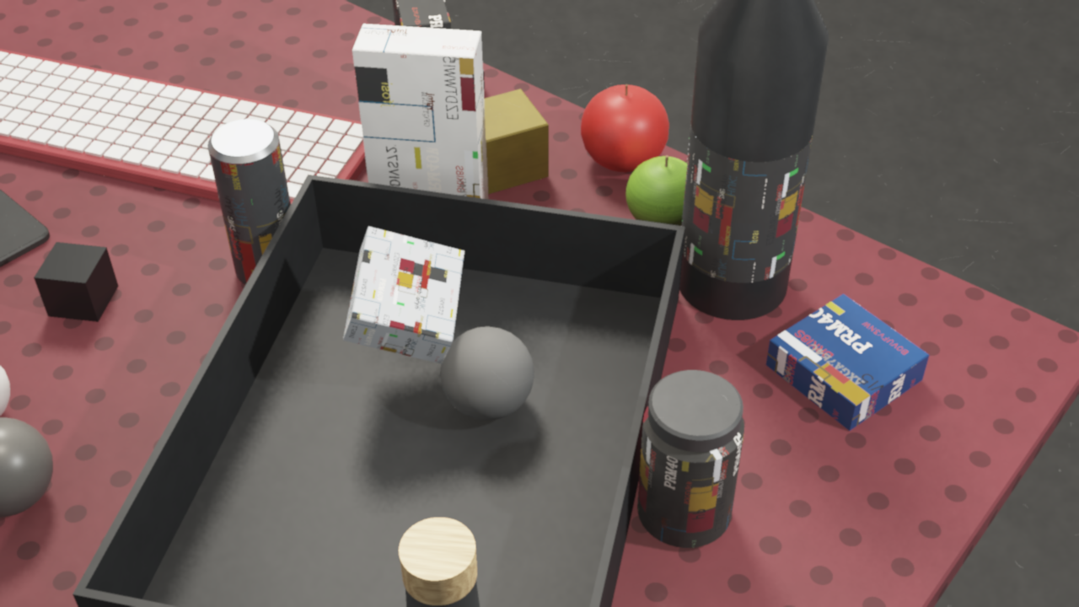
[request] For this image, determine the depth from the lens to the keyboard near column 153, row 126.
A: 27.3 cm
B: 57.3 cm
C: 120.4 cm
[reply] C
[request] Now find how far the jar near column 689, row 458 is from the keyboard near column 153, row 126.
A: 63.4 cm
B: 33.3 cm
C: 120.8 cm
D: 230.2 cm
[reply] A
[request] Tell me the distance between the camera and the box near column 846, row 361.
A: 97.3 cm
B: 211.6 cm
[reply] A
